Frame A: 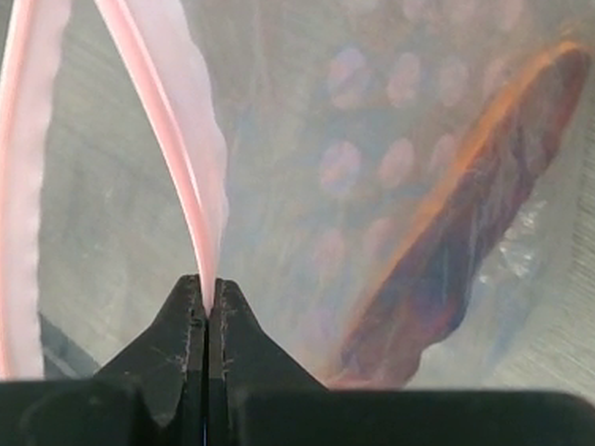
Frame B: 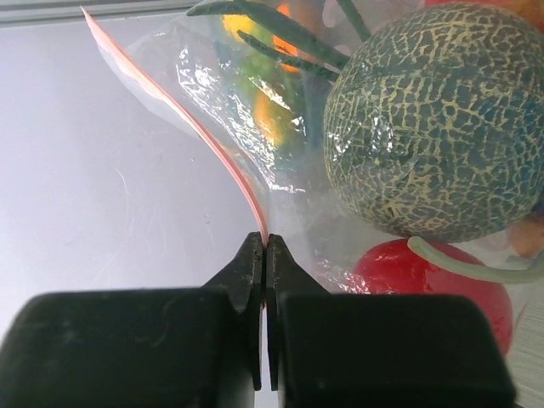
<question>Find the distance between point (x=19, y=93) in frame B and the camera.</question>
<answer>about 0.547 m</answer>
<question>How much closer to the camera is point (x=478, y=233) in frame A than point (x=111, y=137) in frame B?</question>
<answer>0.207 m</answer>
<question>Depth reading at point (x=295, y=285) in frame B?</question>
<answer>about 0.089 m</answer>
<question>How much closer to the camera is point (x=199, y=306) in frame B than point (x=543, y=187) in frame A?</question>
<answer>0.353 m</answer>
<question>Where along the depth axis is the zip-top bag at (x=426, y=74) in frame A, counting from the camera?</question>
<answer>about 0.400 m</answer>
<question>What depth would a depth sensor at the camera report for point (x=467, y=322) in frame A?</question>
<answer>about 0.409 m</answer>
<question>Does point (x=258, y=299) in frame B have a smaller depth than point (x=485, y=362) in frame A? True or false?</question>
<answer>true</answer>
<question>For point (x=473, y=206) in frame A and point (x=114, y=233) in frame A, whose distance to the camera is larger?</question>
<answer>point (x=114, y=233) in frame A</answer>
